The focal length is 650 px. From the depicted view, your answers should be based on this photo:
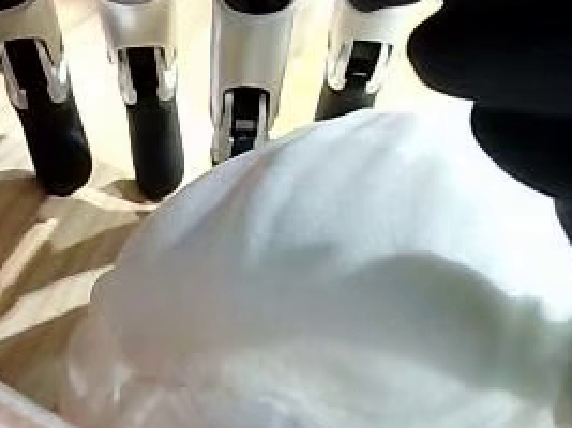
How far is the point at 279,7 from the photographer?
131mm

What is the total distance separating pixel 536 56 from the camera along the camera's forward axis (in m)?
0.061

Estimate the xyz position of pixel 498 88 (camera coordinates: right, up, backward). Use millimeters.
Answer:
(19, 11, -65)

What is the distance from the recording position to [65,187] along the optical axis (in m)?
0.170

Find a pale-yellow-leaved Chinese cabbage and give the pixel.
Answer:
[365,352]

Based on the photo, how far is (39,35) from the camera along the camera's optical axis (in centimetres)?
13.8

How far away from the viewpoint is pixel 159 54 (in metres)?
0.150

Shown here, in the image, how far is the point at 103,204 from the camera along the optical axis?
0.177 metres

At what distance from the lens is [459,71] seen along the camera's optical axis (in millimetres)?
66

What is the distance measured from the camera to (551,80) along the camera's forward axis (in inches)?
2.41
